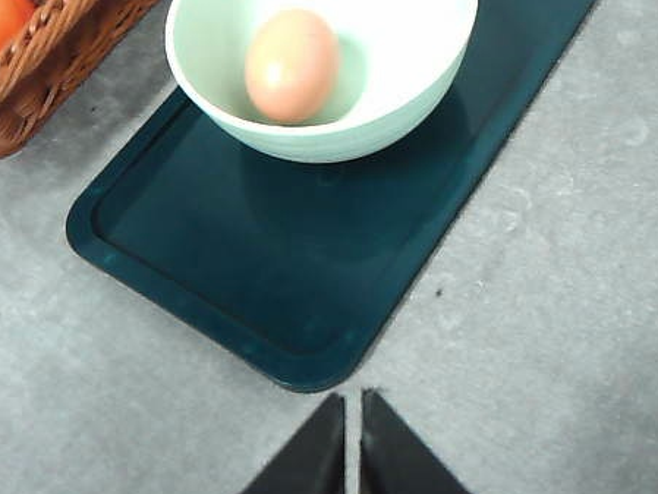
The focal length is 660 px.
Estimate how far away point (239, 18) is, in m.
0.320
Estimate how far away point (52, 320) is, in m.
0.303
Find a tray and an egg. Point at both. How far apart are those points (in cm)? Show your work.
Tray: at (287, 260), depth ≈ 29.5 cm
Egg: at (290, 65), depth ≈ 29.0 cm
Gap in the image plane ≈ 8.5 cm
Depth gap = 29.5 - 29.0 = 0.5 cm
Total distance = √(gap in the image plane² + depth gap²) = √(8.5² + 0.5²) = 8.5 cm
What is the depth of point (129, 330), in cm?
29.5
